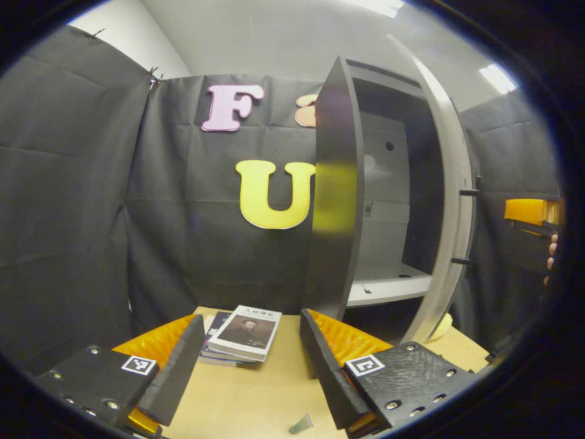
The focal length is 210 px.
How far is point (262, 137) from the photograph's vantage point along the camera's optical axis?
85.9cm

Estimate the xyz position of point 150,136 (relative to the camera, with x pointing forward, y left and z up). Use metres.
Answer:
(0.714, 0.632, 0.446)

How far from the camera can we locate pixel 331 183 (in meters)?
0.523

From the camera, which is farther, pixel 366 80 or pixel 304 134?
pixel 304 134

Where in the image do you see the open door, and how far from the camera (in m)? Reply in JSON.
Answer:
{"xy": [334, 196], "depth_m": 0.500}

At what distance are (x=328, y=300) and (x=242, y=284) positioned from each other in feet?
1.593

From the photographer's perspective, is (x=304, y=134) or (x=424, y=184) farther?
(x=304, y=134)

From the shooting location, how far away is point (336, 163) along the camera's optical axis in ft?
1.583

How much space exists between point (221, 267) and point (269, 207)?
0.346 meters

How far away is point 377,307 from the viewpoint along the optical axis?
0.705 meters

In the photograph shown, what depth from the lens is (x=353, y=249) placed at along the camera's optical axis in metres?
0.376

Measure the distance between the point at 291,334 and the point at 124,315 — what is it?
2.401ft

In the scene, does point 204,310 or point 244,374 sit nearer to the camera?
point 244,374

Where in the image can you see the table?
[253, 404]

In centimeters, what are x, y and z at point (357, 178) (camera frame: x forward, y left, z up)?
(37.0, -12.4, 8.6)

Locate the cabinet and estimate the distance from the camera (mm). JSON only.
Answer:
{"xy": [389, 196], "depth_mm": 698}

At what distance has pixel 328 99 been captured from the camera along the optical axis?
1.647ft

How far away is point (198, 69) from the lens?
73.21 inches

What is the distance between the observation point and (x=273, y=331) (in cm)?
56.1

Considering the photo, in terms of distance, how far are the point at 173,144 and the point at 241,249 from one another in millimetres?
623
